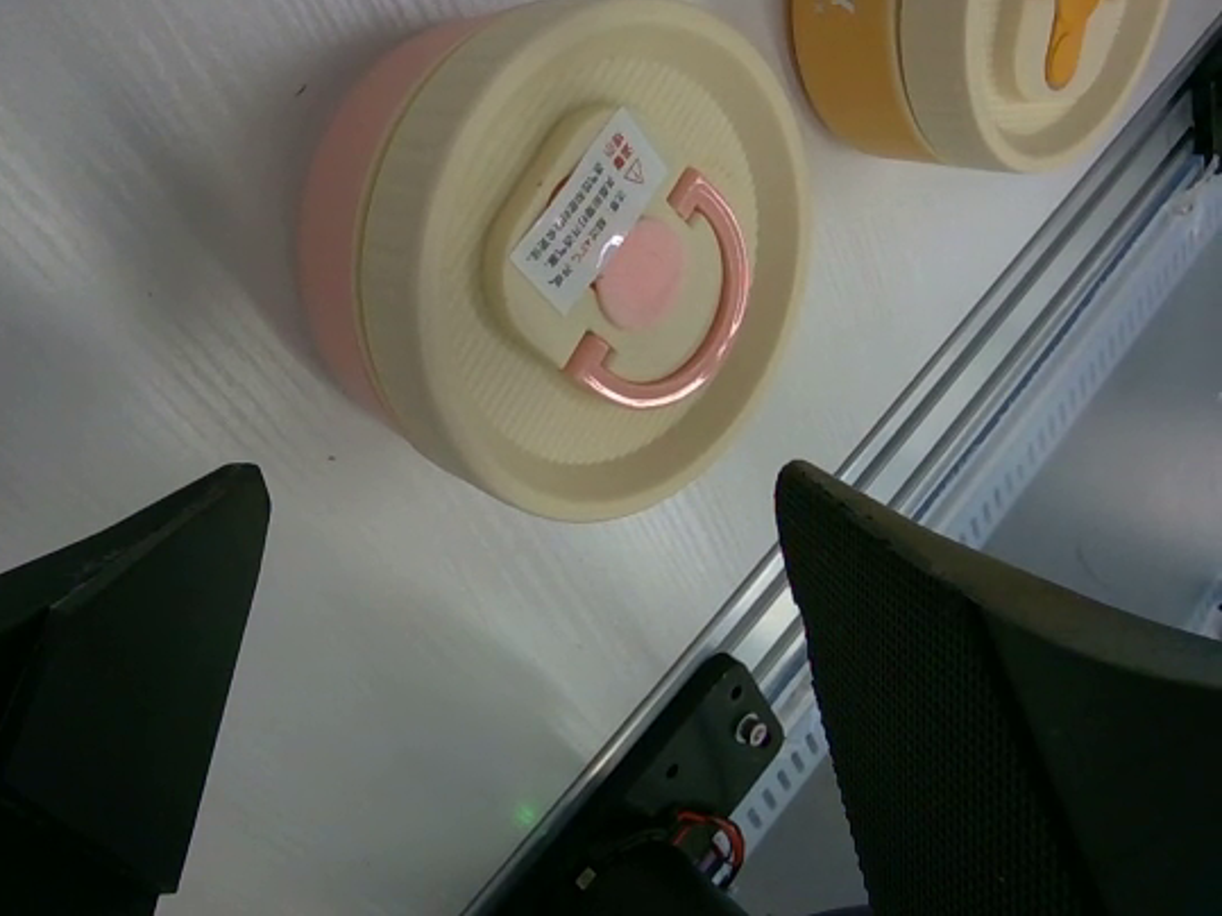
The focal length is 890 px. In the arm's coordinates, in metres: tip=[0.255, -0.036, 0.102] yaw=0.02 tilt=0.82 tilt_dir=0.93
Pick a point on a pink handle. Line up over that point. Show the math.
Pink handle: pixel (694, 196)
Going straight down, the gripper lands at: (413, 429)
Offset right in the image ≈ 0.069 m
Offset up in the image ≈ 0.045 m
Image right, in the arm's axes = (cos(yaw), sin(yaw)) = (cos(0.02), sin(0.02)) = (1.000, 0.020)
Image up, in the arm's axes = (-sin(yaw), cos(yaw)) = (-0.020, 1.000)
Move = offset right × image right + offset up × image up = 0.069 × (1.000, 0.020) + 0.045 × (-0.020, 1.000) = (0.068, 0.046) m
New position = tip + move = (0.255, -0.036) + (0.068, 0.046) = (0.323, 0.010) m
Length of the move = √(0.068² + 0.046²) = 0.082 m
Lined up already (within 0.02 m)? 0.082 ≥ 0.02, so no
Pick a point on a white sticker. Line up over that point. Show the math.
White sticker: pixel (620, 173)
Going straight down, the gripper lands at: (413, 429)
Offset right in the image ≈ 0.046 m
Offset up in the image ≈ 0.050 m
Image right, in the arm's axes = (cos(yaw), sin(yaw)) = (cos(0.02), sin(0.02)) = (1.000, 0.020)
Image up, in the arm's axes = (-sin(yaw), cos(yaw)) = (-0.020, 1.000)
Move = offset right × image right + offset up × image up = 0.046 × (1.000, 0.020) + 0.050 × (-0.020, 1.000) = (0.045, 0.051) m
New position = tip + move = (0.255, -0.036) + (0.045, 0.051) = (0.300, 0.015) m
Length of the move = √(0.045² + 0.051²) = 0.068 m
Lined up already (within 0.02 m)? 0.068 ≥ 0.02, so no
